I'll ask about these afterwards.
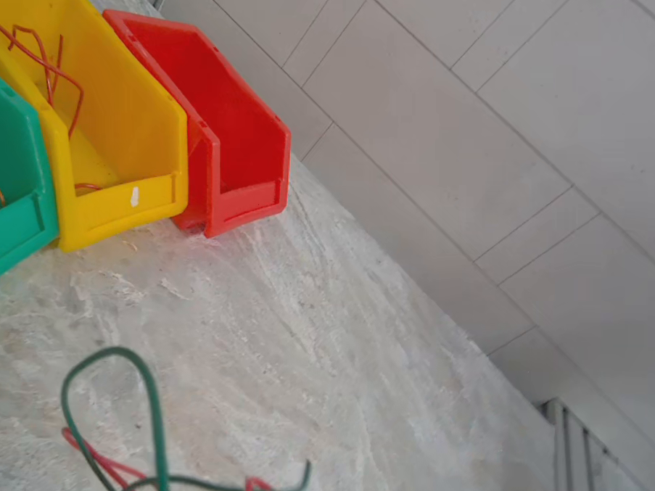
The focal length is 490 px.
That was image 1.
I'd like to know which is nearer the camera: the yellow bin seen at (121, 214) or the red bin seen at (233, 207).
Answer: the yellow bin
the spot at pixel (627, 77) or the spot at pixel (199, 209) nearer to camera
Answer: the spot at pixel (199, 209)
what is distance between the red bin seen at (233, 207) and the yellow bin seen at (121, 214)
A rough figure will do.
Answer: 10 centimetres
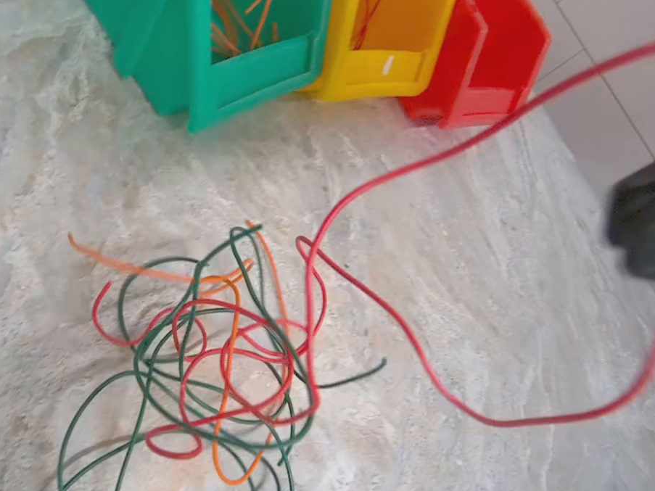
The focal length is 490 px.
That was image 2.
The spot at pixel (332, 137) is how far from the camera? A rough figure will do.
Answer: 36 centimetres
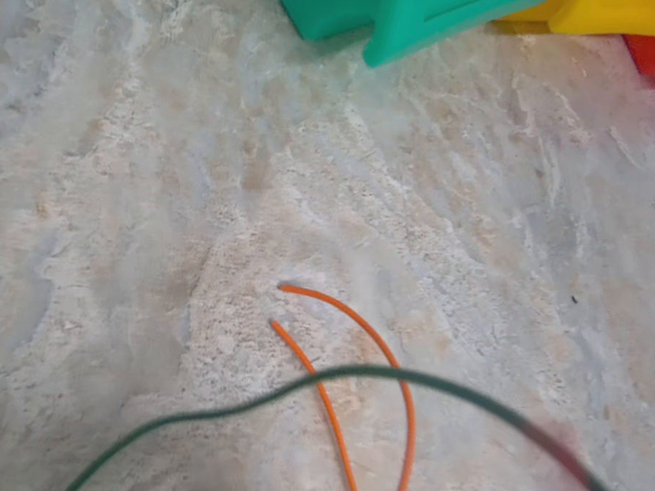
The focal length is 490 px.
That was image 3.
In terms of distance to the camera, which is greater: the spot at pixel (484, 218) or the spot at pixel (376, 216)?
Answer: the spot at pixel (484, 218)
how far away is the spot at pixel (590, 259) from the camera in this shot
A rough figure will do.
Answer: 25 centimetres
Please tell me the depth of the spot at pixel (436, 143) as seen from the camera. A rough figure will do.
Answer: 21 centimetres
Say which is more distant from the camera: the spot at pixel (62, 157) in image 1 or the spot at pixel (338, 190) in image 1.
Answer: the spot at pixel (338, 190) in image 1
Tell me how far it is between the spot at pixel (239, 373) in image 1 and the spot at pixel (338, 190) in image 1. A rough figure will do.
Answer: 39 centimetres
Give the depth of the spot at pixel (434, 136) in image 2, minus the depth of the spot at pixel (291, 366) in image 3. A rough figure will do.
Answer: 33 centimetres
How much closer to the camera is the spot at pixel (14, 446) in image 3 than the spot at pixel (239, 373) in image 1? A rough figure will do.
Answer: 24 centimetres
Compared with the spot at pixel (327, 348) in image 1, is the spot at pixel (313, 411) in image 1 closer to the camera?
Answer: yes
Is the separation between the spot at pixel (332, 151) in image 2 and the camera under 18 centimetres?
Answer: no
